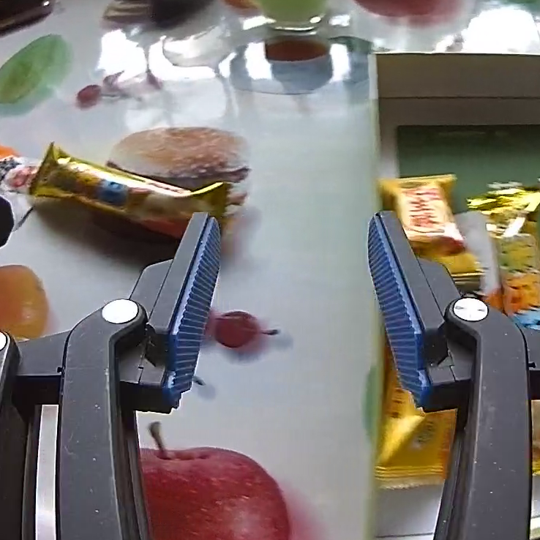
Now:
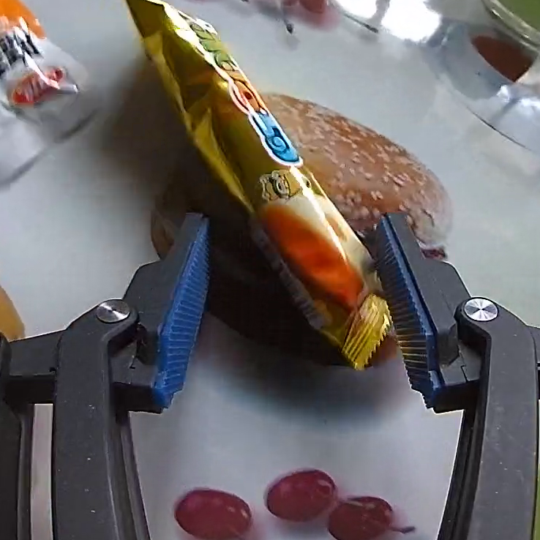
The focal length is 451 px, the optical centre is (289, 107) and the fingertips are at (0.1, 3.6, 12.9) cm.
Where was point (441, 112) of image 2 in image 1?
[262, 107]
